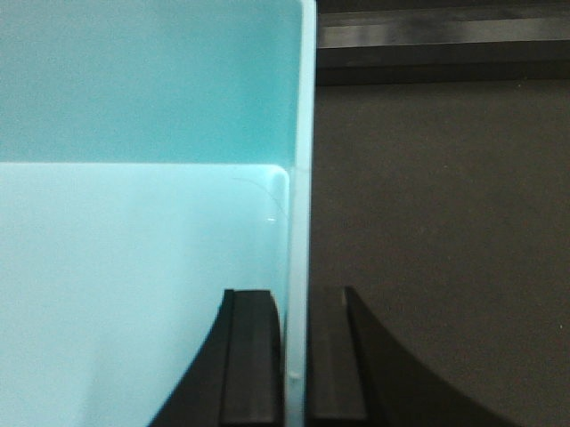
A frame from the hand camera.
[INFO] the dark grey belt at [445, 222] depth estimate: 60.6 cm
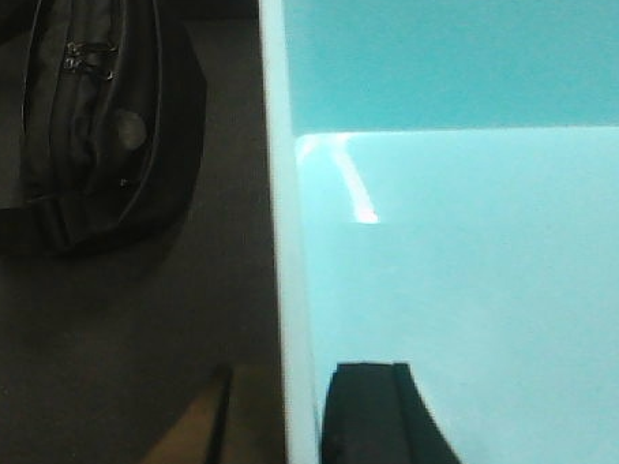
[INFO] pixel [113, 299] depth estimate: 58.4 cm
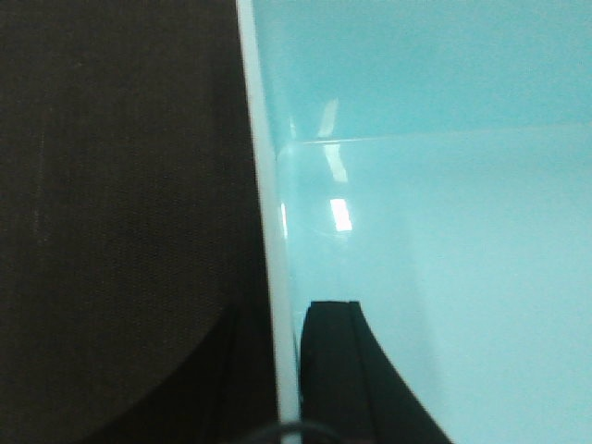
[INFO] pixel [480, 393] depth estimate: 19.0 cm
